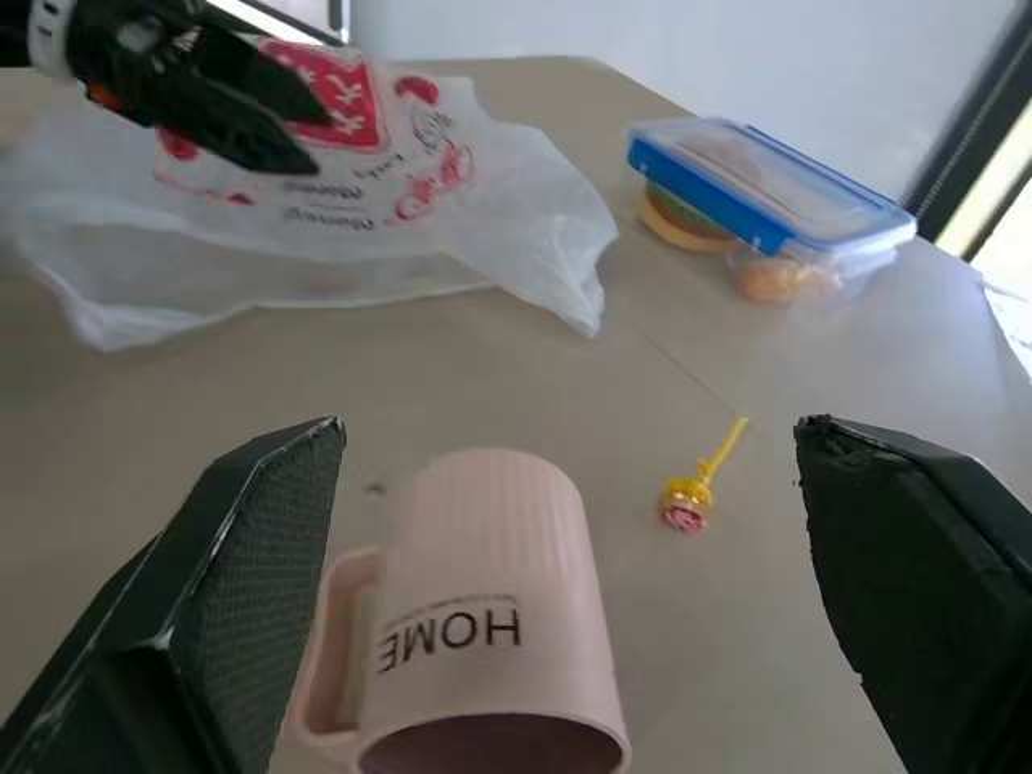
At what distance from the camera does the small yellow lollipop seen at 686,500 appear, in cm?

29.1cm

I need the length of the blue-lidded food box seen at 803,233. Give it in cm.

19.8cm

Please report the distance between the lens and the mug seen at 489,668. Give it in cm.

16.7cm

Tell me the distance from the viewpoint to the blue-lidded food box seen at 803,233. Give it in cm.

40.6cm

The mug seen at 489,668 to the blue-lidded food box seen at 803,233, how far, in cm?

35.4cm

